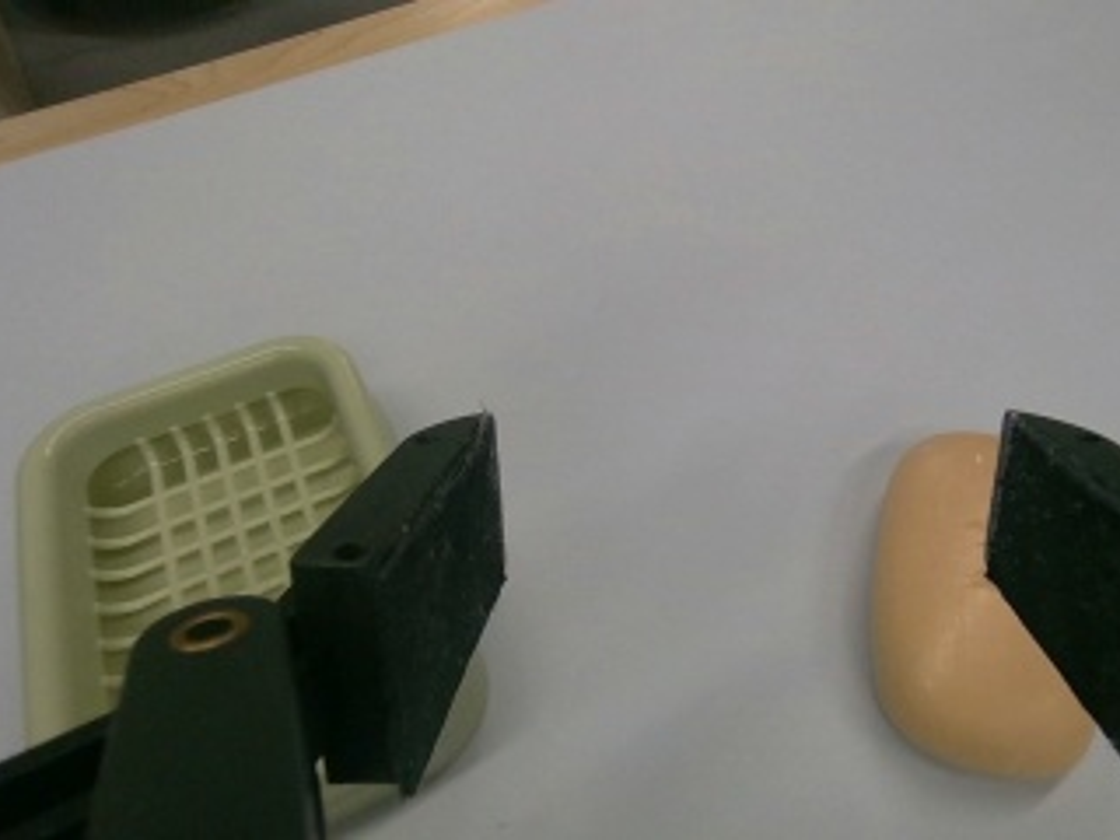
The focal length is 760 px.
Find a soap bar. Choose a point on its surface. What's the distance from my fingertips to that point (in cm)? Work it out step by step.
Where the fingertips would meet: at (733, 470), depth ≈ 11.4 cm
Soap bar: at (981, 701), depth ≈ 17.2 cm
Forward = object depth - fingertip depth = 17.2 - 11.4 = 5.8 cm
Right of the fingertips ≈ 6.1 cm
Down from the fingertips ≈ 5.6 cm
Straight-line distance = sqrt(forward^2 + right^2 + down^2) = sqrt(5.8^2 + 6.1^2 + 5.6^2) = 10.1 cm
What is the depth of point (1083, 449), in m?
0.088
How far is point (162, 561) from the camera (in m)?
0.194
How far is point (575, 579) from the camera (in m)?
0.211
